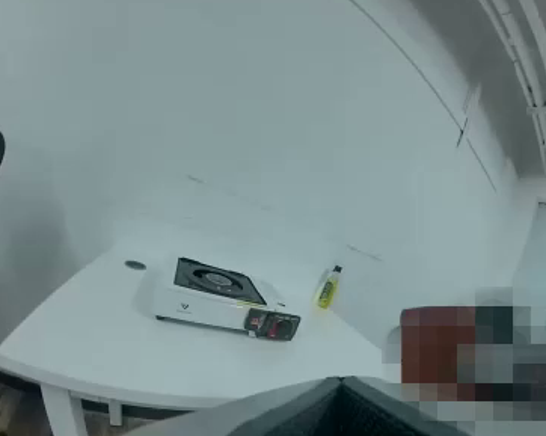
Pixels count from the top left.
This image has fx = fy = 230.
Verify: the stove at pixel [219, 299] has smaller depth from the camera than the spot at pixel [483, 91]. Yes or no? -> yes
The spot at pixel [294, 320] closer than 100 centimetres to the lens? Yes or no? -> yes
Estimate the depth separation of the spot at pixel [373, 218] relative to the spot at pixel [183, 239]. Use cm. Just the number. -> 24.1
